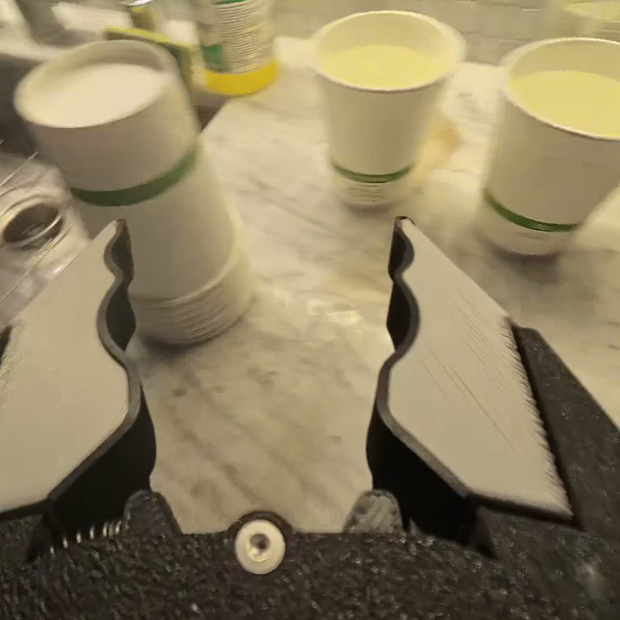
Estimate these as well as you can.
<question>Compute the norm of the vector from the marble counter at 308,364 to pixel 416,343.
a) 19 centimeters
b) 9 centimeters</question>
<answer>a</answer>
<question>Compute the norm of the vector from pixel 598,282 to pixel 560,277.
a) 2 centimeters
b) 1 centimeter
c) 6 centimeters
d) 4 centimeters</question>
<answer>a</answer>
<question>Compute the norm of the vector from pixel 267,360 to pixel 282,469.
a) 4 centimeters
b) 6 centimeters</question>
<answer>b</answer>
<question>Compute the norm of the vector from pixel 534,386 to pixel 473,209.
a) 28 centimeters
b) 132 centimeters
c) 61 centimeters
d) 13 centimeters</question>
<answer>a</answer>
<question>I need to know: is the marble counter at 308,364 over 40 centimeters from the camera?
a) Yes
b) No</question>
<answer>b</answer>
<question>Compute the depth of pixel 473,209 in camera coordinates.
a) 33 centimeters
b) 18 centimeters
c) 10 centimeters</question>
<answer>a</answer>
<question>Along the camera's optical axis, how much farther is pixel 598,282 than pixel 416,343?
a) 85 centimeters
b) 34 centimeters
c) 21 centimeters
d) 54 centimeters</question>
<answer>c</answer>
